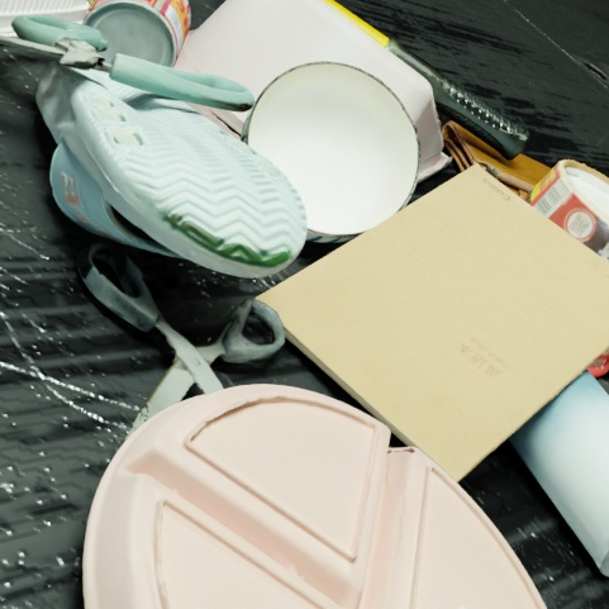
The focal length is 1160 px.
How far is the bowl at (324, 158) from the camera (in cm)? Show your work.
Opposite edges: (288, 69), (387, 218)
Physical span ≈ 11.7 cm
Span in pixels = sqrt((387 - 288)^2 + (218 - 69)^2) = 179 px
Depth = focal length * physical span / span in pixels = 1160 * 11.7 / 179 = 75.8 cm
